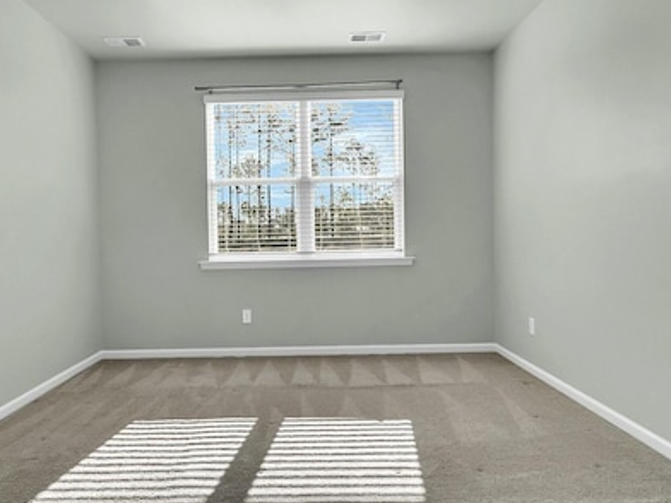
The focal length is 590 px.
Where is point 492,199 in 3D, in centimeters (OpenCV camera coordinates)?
(129, -44, 506)

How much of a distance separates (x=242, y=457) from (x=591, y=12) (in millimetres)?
2938

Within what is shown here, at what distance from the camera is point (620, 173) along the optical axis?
307cm

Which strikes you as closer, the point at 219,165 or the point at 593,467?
the point at 593,467

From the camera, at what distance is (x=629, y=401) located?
9.94ft

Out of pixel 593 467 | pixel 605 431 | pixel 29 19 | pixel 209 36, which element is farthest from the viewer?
pixel 209 36

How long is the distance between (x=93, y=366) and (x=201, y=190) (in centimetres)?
166

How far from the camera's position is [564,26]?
3657mm

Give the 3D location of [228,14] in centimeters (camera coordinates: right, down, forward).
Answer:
(-72, -157, 390)

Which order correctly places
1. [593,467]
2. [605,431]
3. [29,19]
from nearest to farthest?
[593,467]
[605,431]
[29,19]

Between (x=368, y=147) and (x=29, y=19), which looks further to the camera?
(x=368, y=147)

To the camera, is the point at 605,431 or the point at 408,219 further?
the point at 408,219

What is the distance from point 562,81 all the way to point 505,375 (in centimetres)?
198

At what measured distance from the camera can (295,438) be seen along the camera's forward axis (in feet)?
9.58

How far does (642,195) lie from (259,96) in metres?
3.06

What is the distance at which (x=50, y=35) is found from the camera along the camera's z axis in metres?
3.94

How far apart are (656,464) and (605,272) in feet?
3.32

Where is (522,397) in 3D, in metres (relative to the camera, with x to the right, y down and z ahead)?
(1.12, 0.88, 3.68)

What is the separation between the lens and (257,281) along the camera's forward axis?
16.2 ft

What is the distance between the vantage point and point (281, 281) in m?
4.96

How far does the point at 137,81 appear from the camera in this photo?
15.9ft

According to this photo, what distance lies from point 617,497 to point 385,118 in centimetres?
348

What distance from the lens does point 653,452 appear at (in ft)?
9.04
